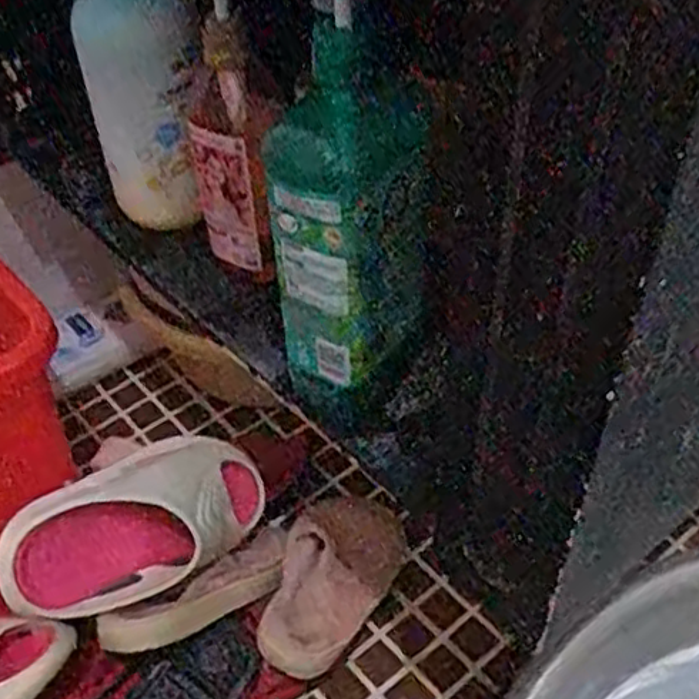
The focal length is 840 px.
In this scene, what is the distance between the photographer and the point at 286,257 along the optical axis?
0.491 meters

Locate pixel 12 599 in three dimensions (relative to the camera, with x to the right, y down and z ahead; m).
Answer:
(-0.272, 0.202, 0.659)

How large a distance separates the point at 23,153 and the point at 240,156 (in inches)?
8.90

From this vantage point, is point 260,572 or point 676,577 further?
point 260,572

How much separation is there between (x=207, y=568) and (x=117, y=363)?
0.379 meters

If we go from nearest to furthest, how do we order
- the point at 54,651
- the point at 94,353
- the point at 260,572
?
the point at 54,651 → the point at 260,572 → the point at 94,353

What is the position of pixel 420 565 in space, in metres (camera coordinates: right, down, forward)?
(0.071, 0.219, 0.848)

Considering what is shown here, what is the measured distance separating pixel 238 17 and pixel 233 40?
0.051 ft

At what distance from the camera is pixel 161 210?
0.725 metres

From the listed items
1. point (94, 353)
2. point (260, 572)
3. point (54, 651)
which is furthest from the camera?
point (94, 353)

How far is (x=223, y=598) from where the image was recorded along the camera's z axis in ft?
2.461

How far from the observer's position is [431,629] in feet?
2.732

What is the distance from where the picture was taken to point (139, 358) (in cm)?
106.8

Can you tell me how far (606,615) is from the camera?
2.235 ft

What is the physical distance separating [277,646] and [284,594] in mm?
50

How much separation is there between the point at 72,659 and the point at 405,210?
472 millimetres

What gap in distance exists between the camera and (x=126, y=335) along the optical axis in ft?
3.434

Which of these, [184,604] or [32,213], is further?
[32,213]

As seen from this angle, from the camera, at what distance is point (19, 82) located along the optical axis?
557 mm

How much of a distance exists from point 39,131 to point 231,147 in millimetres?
190

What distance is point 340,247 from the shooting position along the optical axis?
0.463 meters

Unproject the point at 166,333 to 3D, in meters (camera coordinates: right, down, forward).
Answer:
(-0.231, -0.021, 1.052)

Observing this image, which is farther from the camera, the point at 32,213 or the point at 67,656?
the point at 32,213
